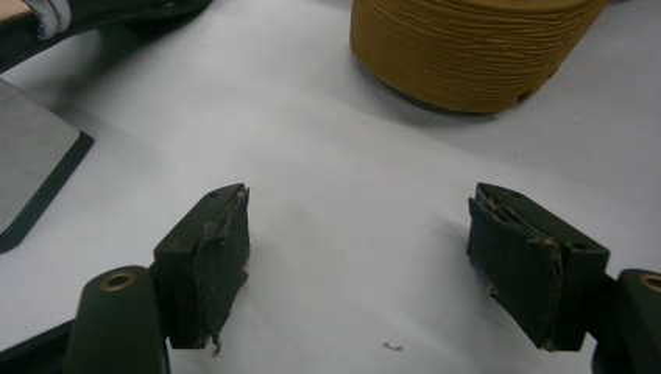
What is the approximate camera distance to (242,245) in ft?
0.279

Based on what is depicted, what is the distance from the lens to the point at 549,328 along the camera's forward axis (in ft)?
0.209

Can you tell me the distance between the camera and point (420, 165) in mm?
123

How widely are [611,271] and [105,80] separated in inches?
8.16

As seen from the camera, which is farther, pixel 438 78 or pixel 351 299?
pixel 438 78

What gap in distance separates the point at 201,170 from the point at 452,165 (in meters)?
0.092

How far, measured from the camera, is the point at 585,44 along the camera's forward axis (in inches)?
6.32

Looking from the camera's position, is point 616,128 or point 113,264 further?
point 616,128

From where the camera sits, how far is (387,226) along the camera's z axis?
0.110m

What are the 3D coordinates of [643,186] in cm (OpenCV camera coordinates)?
(10.9, 0.0, 11.7)

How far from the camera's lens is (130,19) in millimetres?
151

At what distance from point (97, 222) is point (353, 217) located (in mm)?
86

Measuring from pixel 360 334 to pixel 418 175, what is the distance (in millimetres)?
58

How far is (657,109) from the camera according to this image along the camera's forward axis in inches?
5.38

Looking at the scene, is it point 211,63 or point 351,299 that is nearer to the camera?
point 351,299

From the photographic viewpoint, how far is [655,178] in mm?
119

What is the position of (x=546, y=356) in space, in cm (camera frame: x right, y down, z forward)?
(5.4, 4.3, 8.5)

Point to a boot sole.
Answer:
(134,14)
